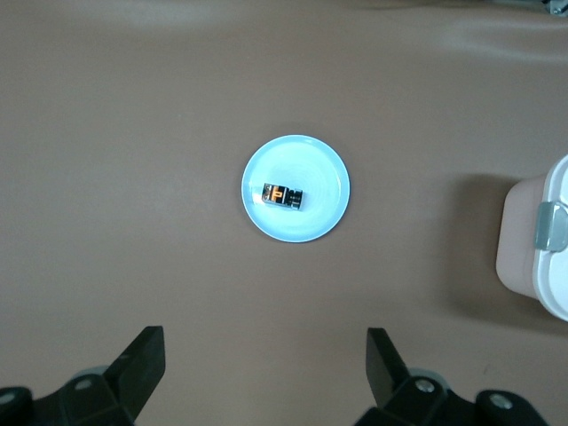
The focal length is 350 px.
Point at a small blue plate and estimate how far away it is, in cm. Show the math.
Location: (321, 167)
Edges: (241, 189), (350, 189)
Apparent size = 350 − 241 = 109 px
Real size ≈ 18.7 cm
Distance = focal length × real size ÷ apparent size = 350 × 18.7 ÷ 109 = 60.0 cm
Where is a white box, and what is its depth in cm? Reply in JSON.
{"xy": [543, 238], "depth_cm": 45.0}
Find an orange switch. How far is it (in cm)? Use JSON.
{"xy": [284, 195], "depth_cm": 56.9}
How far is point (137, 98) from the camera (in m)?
0.619
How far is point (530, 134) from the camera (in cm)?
61.3
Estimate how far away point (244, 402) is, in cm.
59.0
